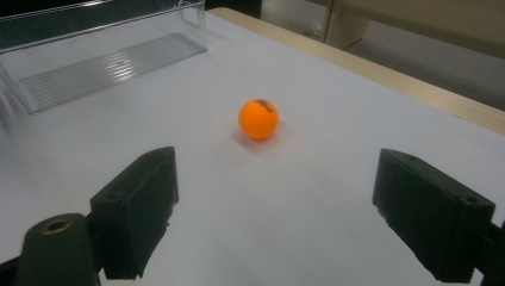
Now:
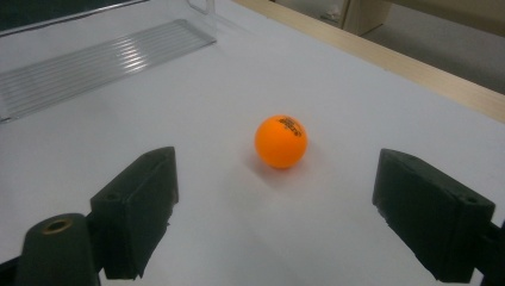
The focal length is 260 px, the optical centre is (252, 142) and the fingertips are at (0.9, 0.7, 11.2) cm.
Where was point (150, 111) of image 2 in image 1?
[154, 104]
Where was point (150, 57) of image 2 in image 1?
[152, 63]
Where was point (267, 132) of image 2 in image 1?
[247, 111]
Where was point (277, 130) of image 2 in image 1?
[254, 108]
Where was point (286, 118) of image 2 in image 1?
[261, 100]
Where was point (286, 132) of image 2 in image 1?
[261, 110]
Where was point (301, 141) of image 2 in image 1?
[273, 116]
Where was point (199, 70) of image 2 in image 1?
[193, 73]
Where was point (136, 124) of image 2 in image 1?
[143, 114]
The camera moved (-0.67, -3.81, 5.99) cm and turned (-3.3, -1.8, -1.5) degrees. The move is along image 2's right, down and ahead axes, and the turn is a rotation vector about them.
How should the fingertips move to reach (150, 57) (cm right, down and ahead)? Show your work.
Match in image 1: (152, 63)
Lens distortion: small
With the camera's turn undone = (152, 63) rotated by (3.3, 1.8, 1.5) degrees = (162, 45)
Parallax in x = 162 - 150 = 12 px
Pixels from centre = 162 - 252 = -90 px
Depth = (focal length * move right - pixels from centre * move ahead) / parallax = (260 * (-0.67) - (-90) * 5.99) / 12 = (-174.2 - (-539.1)) / 12 = 364.9 / 12 = 30.4 cm
Right of the camera = (x - centre x) * depth / focal length = (150 - 252) * 30.4 / 260 = -11.9 cm
Down from the camera = (y - centre y) * depth / focal length = (57 - 142) * 30.4 / 260 = -9.9 cm
Offset = (right, down, depth) - fingertips = (-11.9, -9.9, 30.4) - (0.9, 0.7, 11.2) = (-12.8, -10.6, 19.2) cm
Between the fingers? no
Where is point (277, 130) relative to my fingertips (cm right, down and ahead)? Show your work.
Match in image 1: (254, 108)
Lens distortion: small
With the camera's turn undone = (254, 108) rotated by (3.3, 1.8, 1.5) degrees = (263, 93)
Parallax in y = 93 - 130 = -37 px
Pixels from centre = 93 - 142 = -49 px
Depth = (focal length * move down - pixels from centre * move ahead) / parallax = (260 * (-3.81) - (-49) * 5.99) / (-37) = (-990.6 - (-293.51)) / (-37) = -697.09 / (-37) = 18.8 cm
Right of the camera = (x - centre x) * depth / focal length = (277 - 252) * 18.8 / 260 = 1.8 cm
Down from the camera = (y - centre y) * depth / focal length = (130 - 142) * 18.8 / 260 = -0.9 cm
Offset = (right, down, depth) - fingertips = (1.8, -0.9, 18.8) - (0.9, 0.7, 11.2) = (0.9, -1.6, 7.6) cm
Between the fingers? no
